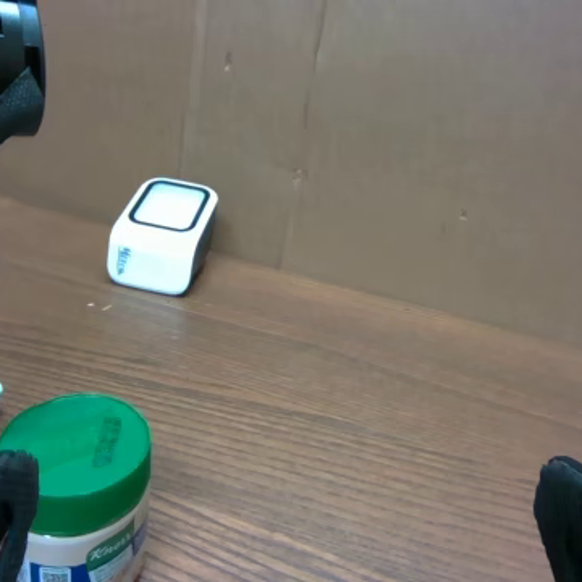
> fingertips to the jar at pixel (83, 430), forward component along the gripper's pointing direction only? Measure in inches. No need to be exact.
5 in
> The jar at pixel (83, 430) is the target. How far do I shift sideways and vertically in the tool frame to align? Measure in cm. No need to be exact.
10 cm to the left, then 9 cm down
